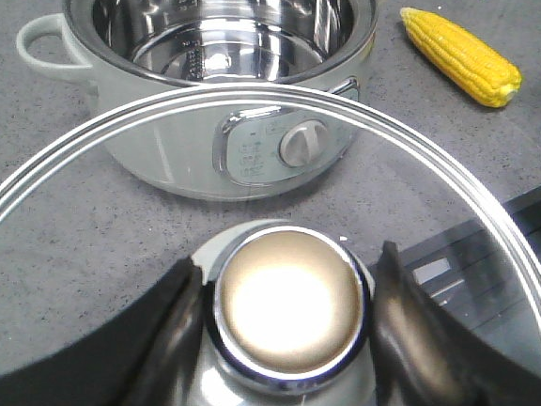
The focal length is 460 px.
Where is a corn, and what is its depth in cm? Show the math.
Position in the image: (464, 58)
Endpoints: (442, 71), (471, 34)
Apparent span = √((471 - 442)² + (71 - 34)²) = 47 px
Actual span ≈ 5.0 cm
Depth = focal length × actual span / apparent span = 460 × 5.0 / 47 = 48.9 cm
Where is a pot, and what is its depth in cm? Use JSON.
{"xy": [137, 43], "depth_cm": 43.5}
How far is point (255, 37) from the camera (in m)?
0.48
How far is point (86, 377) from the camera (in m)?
0.07
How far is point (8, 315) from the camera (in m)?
0.33
